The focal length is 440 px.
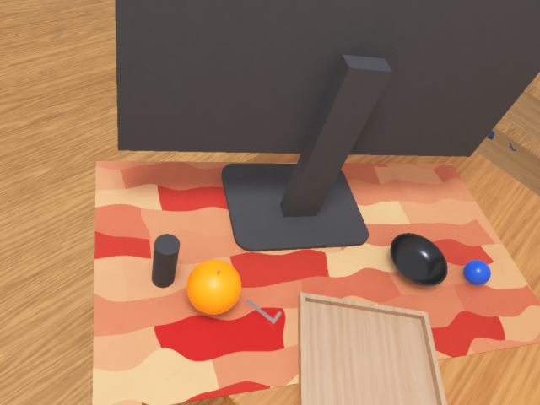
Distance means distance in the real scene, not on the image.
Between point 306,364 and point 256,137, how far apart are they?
291mm

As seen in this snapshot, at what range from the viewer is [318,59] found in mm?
495

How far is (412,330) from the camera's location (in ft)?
2.024

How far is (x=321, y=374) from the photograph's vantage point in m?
0.545

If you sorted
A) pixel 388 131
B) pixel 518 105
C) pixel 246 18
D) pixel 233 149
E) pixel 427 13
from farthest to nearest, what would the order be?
pixel 518 105 > pixel 388 131 > pixel 233 149 > pixel 427 13 > pixel 246 18

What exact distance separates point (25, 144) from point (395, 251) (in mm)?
1519

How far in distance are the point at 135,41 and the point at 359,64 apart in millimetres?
238

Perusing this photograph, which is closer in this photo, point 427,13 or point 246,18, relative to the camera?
point 246,18

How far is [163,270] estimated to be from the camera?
0.536m

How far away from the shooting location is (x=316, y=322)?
0.588 meters

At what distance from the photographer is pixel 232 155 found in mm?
1909

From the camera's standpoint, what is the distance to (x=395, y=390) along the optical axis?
21.86 inches

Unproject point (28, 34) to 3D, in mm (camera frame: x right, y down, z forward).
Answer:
(-1142, -795, 2090)

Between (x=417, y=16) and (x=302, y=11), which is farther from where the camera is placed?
(x=417, y=16)

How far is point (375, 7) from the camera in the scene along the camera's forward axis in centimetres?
45.9

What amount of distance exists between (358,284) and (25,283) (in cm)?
112.3

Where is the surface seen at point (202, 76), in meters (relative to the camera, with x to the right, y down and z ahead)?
(-0.074, -0.137, 0.479)

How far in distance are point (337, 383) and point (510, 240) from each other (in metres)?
0.457

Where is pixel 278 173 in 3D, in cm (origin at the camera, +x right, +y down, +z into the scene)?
(1.5, -4.9, 73.9)

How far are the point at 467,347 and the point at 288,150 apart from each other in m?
0.376

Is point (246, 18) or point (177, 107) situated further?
point (177, 107)

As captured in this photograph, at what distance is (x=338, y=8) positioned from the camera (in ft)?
1.478

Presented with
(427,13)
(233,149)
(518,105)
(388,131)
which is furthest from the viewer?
(518,105)
